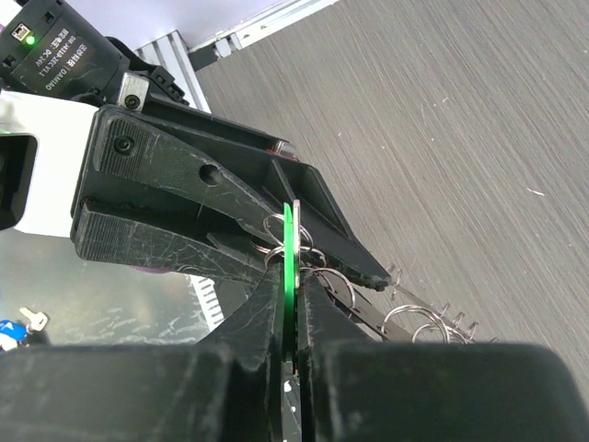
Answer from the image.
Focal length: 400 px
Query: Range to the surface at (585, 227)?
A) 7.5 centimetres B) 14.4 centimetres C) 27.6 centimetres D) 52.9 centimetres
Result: D
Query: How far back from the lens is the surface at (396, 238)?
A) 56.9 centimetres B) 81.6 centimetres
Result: A
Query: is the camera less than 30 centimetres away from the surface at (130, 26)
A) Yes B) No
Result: B
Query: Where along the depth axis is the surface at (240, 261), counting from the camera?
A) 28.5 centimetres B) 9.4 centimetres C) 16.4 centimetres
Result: C
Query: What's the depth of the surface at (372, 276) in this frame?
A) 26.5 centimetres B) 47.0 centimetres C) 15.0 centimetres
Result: C
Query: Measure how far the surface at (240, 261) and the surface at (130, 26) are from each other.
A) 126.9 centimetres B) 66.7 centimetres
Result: B
